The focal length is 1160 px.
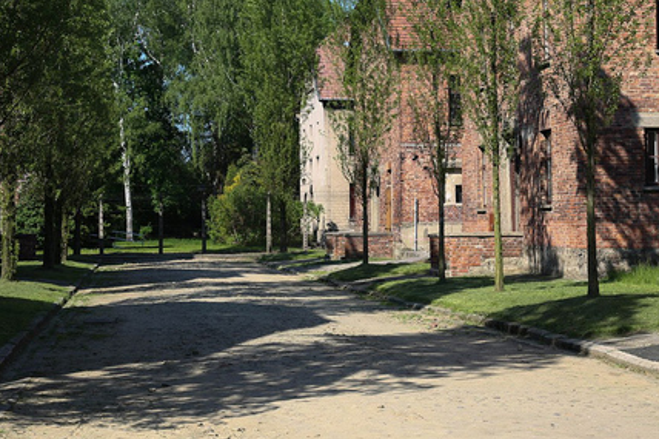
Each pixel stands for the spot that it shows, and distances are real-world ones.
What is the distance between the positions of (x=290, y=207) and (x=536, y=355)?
40.8 metres

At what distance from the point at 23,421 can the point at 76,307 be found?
1381 cm

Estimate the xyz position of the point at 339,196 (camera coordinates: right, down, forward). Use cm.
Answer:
(47, -112, 5639)

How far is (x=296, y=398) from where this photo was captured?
37.5ft

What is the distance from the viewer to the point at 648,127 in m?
26.0

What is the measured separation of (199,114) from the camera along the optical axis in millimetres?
69229

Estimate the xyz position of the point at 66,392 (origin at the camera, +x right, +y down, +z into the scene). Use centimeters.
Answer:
(-275, 181, 1215)

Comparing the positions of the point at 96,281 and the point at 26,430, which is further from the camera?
the point at 96,281

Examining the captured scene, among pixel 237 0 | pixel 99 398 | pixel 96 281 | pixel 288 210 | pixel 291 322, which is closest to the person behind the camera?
pixel 99 398

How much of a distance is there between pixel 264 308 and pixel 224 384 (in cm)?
1035

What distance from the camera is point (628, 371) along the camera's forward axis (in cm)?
1371

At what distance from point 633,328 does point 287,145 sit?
32.8m

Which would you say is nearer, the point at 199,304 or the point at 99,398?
the point at 99,398

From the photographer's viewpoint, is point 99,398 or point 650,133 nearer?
point 99,398

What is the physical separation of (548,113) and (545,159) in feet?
4.02

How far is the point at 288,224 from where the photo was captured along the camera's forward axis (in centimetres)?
5769

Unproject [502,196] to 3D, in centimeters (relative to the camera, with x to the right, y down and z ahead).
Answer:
(480, -66, 3297)

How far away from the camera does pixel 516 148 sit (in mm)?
31602

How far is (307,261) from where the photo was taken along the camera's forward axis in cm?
4414

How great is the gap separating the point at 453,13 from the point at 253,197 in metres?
35.6

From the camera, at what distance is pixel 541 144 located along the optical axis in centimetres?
2952

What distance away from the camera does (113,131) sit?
143 feet

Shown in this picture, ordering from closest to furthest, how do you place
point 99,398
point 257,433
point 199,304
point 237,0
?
point 257,433, point 99,398, point 199,304, point 237,0
